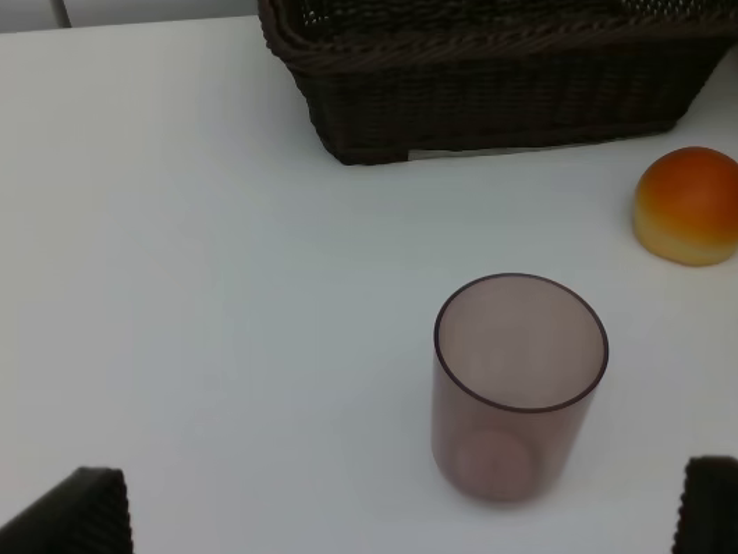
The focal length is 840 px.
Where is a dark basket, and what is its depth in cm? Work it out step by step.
Position in the image: (418, 48)
Endpoints: (275, 54), (723, 54)
Apparent size = 723 - 275 = 448 px
Physical size ≈ 25.3 cm
Depth = focal length · physical size / apparent size = 840 · 25.3 / 448 = 47.4 cm
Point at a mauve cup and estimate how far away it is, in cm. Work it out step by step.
Position in the image: (520, 341)
Endpoints: (517, 500), (523, 275)
Apparent size = √((523 - 517)² + (500 - 275)²) = 225 px
Physical size ≈ 10.1 cm
Depth = focal length · physical size / apparent size = 840 · 10.1 / 225 = 37.7 cm
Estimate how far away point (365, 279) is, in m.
0.48
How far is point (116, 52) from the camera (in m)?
0.62
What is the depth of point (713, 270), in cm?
48.2
